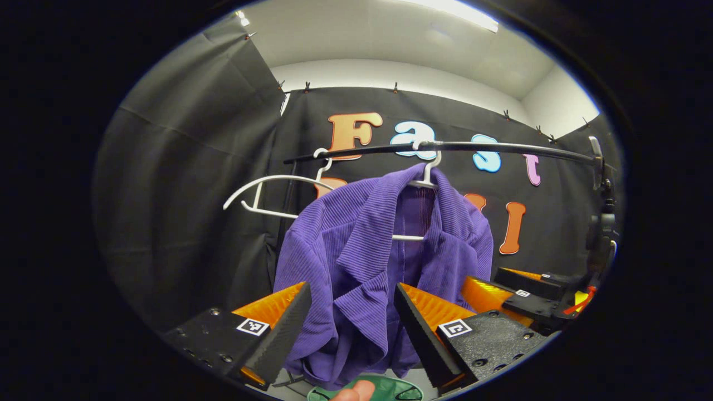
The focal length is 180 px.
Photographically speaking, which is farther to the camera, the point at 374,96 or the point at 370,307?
the point at 374,96

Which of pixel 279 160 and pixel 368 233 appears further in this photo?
pixel 279 160

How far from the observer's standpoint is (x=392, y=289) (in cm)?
26.7

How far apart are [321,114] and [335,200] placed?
0.838 metres

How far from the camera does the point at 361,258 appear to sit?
21.0 cm

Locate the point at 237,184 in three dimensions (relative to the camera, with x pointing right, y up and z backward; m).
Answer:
(-0.501, 0.087, -0.625)

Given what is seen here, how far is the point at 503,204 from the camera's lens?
0.645 m

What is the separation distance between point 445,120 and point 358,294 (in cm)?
94.4

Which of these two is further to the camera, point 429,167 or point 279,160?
point 279,160

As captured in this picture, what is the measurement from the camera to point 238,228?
63.4cm

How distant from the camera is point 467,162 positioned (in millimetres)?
698

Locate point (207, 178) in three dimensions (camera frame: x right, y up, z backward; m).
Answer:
(-0.522, 0.095, -0.458)

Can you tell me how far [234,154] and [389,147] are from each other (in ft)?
2.098

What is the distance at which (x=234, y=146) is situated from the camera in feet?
1.900

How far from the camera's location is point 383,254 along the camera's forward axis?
204 millimetres

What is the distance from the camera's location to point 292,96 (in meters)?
0.914

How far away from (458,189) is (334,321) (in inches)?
28.97

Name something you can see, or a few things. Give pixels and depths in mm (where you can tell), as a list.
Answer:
- purple ribbed jacket (384, 250): 204 mm
- green laundry hamper (390, 390)
- black bar (501, 147): 200 mm
- empty white hanger (267, 192)
